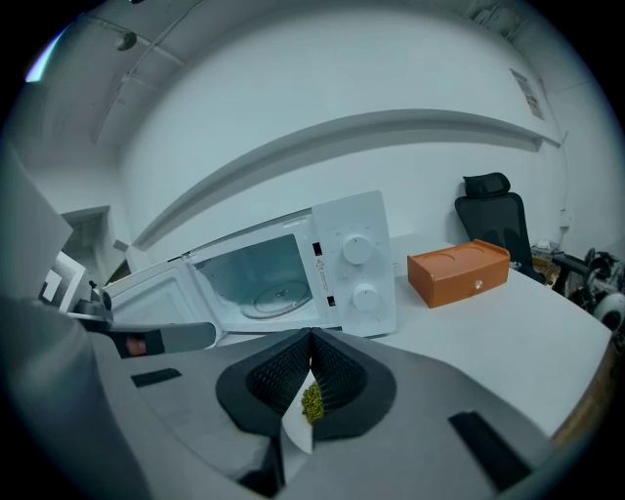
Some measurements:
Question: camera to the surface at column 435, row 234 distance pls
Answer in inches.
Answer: 31.9 inches

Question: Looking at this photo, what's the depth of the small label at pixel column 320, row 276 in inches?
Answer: 10.1 inches

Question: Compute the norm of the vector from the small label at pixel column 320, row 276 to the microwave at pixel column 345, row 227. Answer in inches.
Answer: 4.1 inches

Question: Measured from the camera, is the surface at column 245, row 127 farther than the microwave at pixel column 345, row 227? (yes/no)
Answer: Yes

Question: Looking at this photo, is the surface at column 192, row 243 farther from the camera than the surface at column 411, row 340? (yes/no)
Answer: Yes

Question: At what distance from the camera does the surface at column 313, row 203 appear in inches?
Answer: 35.4 inches

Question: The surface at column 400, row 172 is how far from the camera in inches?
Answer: 29.9 inches

